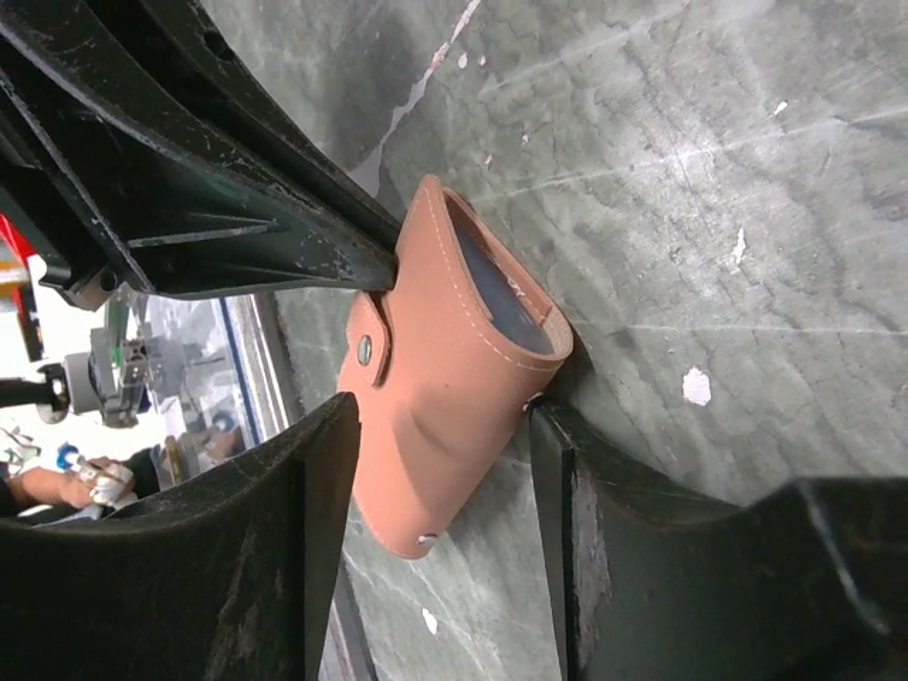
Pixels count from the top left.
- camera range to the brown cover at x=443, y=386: 147 millimeters
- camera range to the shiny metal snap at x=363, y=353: 181 millimeters
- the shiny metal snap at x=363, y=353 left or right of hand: left
